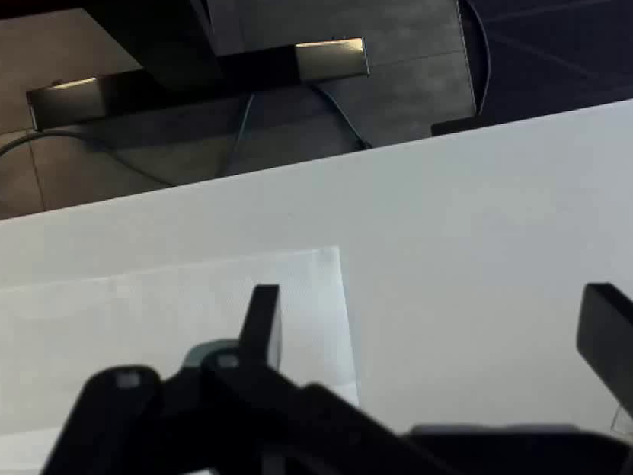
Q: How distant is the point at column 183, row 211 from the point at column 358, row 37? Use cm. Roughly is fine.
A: 86 cm
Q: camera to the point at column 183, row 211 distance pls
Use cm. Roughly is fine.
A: 31 cm
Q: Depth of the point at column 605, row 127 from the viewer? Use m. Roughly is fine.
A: 0.32 m
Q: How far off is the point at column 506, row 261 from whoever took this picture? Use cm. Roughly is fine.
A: 32 cm
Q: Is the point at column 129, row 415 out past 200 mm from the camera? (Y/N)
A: N
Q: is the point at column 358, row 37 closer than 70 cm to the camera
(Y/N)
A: N
